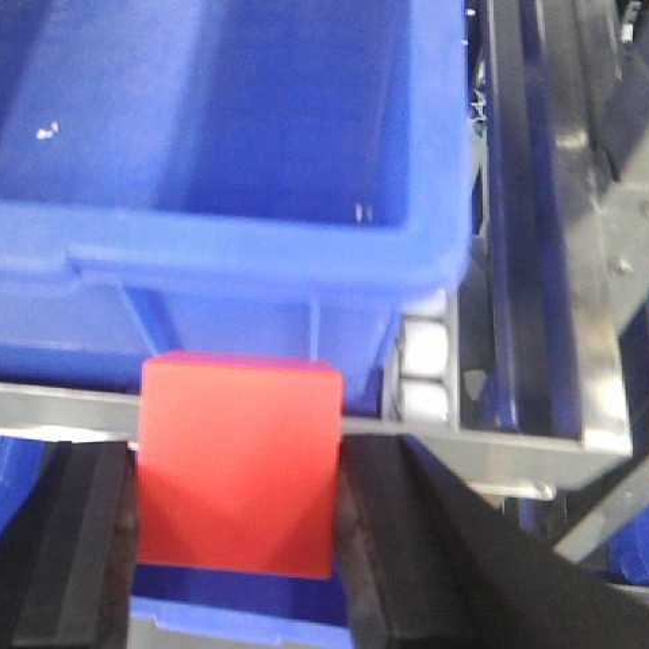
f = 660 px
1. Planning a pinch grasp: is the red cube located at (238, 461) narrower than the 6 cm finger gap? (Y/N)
Y
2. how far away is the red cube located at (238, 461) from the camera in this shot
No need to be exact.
11 cm
